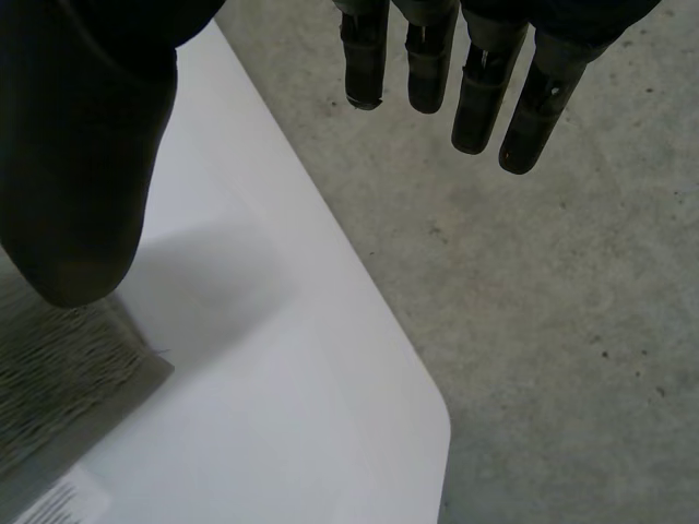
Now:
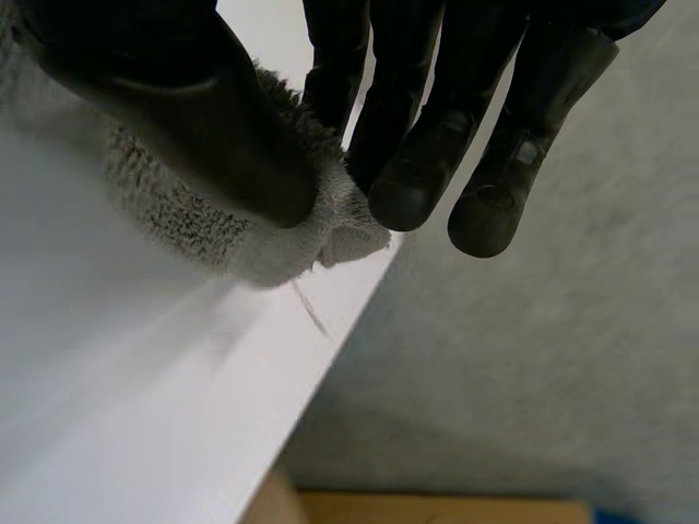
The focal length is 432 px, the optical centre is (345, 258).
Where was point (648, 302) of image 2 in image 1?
out of view
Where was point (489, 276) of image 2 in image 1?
[547, 458]
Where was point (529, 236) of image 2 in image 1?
[582, 413]
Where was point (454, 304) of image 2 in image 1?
[513, 489]
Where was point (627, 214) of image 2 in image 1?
[687, 382]
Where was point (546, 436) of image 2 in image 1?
out of view
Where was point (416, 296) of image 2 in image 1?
[468, 483]
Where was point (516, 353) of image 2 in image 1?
out of view
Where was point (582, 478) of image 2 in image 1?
out of view
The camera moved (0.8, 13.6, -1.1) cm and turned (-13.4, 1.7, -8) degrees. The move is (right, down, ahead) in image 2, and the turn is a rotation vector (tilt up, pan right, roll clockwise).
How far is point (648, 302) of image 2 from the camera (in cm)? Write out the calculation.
Match in image 1: out of view, so can't triangulate
Estimated depth ~ 59.2 cm
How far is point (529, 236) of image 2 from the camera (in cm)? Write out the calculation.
Match in image 1: (582, 413)
Lens distortion: small
Corrected for the turn = (582, 413) rotated by (13.4, -1.7, 8) degrees = (537, 333)
Disparity in y = 333 - 236 = 97 px
Pixels from centre = 333 - 258 = 75 px
Depth = (focal length * move down - pixels from centre * move ahead) / disparity = (432 * 13.6 - 75 * (-1.1)) / 97 = (5875.2 - (-82.5)) / 97 = 5957.7 / 97 = 61.4 cm
